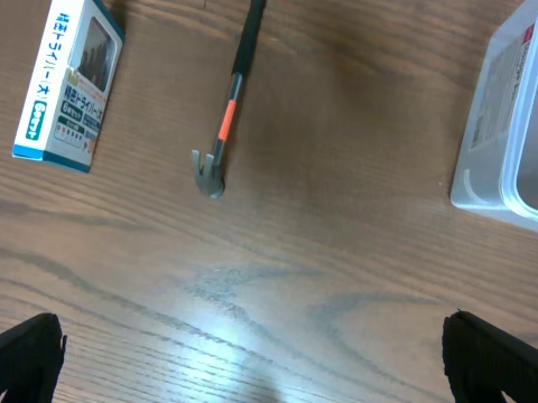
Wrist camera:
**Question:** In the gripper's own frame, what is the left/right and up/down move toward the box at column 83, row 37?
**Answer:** Move the gripper 130 millimeters to the left and 64 millimeters up.

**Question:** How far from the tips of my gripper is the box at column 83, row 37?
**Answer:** Around 261 millimeters to the box at column 83, row 37.

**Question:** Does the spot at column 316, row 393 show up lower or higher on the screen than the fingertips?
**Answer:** In the photo, the spot at column 316, row 393 appears lower than the fingertips.

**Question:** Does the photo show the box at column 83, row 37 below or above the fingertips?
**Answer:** In the photo, the box at column 83, row 37 is above the fingertips.

